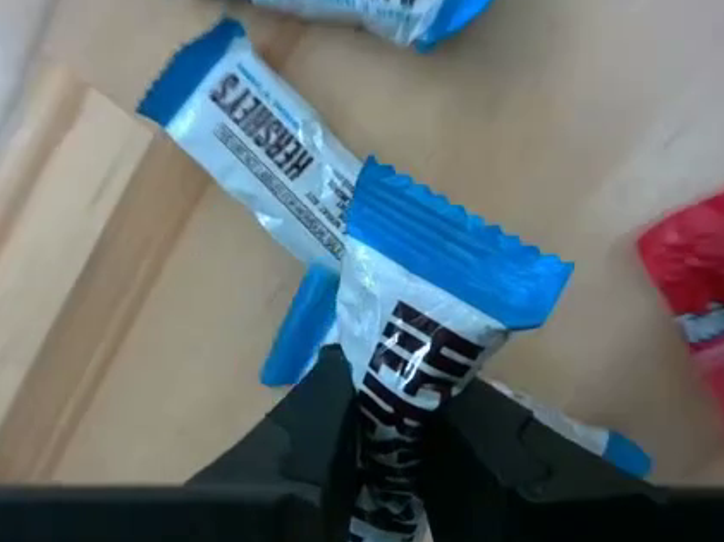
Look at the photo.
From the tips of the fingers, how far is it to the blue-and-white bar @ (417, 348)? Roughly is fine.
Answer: Around 3 cm
